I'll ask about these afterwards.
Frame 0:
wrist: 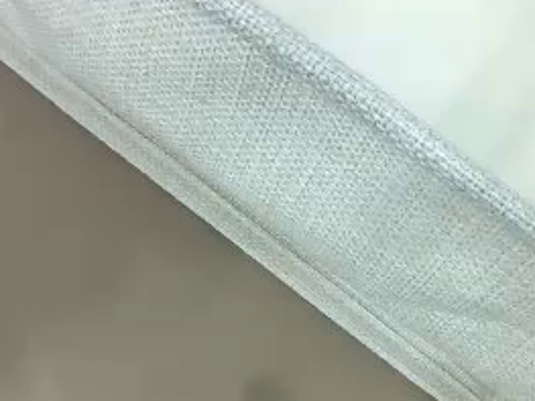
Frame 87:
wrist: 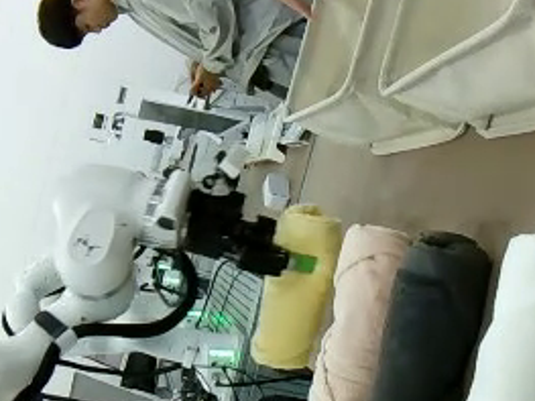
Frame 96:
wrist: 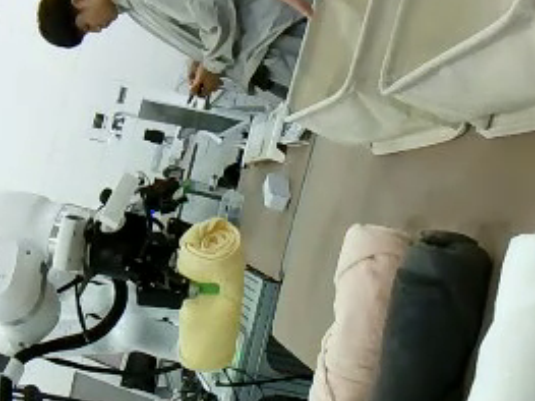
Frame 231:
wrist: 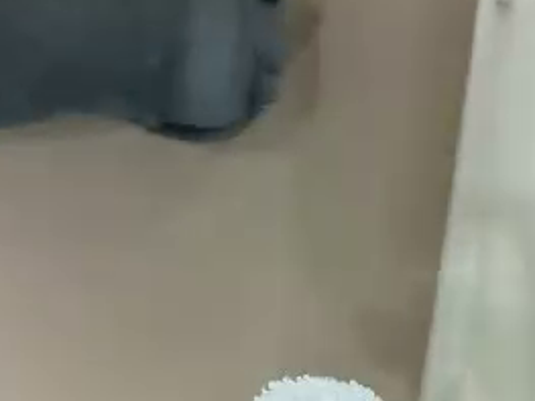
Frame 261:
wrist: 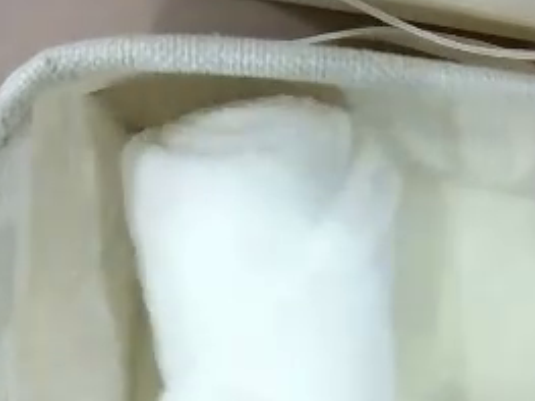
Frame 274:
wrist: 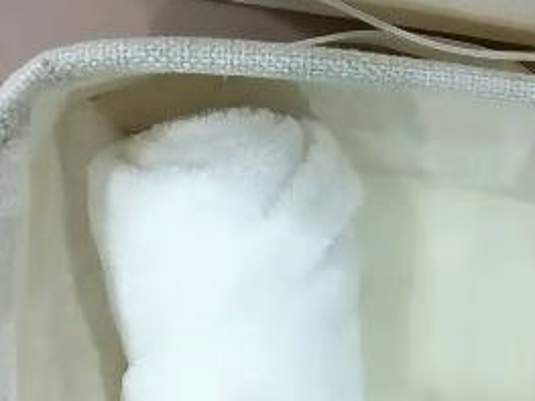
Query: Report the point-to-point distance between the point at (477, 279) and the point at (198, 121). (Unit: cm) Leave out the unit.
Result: 14.0
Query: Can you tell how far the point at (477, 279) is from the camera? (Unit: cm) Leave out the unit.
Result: 27.8
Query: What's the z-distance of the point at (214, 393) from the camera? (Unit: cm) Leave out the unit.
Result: 20.3
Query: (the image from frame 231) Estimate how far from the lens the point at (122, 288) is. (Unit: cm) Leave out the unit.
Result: 39.1
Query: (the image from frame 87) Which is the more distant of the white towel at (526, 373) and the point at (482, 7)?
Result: point at (482, 7)
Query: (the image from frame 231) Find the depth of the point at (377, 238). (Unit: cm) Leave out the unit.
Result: 39.5
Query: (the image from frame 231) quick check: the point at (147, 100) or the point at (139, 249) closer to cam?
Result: point at (147, 100)
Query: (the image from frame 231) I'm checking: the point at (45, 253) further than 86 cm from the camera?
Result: Nope
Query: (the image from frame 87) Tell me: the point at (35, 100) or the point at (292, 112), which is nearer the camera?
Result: point at (292, 112)
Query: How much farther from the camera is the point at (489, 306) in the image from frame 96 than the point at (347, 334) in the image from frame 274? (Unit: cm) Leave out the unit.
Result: 39.3
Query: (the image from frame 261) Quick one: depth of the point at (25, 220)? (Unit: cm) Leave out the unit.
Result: 16.7
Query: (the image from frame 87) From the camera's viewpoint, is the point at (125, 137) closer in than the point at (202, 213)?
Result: Nope
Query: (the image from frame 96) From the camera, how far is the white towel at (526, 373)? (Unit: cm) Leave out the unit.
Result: 41.3
